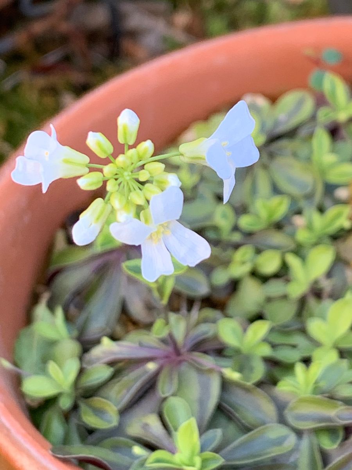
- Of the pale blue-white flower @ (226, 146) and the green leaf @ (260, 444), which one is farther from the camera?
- The more distant is the green leaf.
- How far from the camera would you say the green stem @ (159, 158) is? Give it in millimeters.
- I'd say 121 mm.
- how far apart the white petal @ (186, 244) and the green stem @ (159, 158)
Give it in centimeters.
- Estimated: 1.4 cm.
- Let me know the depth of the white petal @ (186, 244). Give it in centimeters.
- The depth is 12.5 cm.
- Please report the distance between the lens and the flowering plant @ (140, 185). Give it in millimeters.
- Depth: 125 mm.
